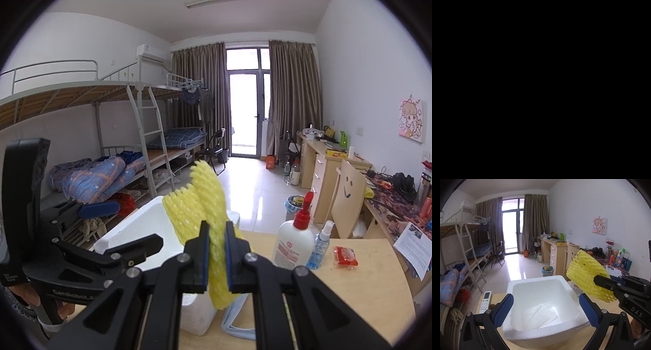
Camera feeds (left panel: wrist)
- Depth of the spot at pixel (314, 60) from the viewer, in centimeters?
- 216.6 cm.
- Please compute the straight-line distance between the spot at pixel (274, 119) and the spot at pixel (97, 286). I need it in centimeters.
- 341.5 cm.
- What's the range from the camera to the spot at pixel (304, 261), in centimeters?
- 23.5 cm.
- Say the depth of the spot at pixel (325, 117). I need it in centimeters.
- 237.1 cm.
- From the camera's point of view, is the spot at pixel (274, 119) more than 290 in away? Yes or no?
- No.
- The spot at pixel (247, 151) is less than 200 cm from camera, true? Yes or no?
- No.
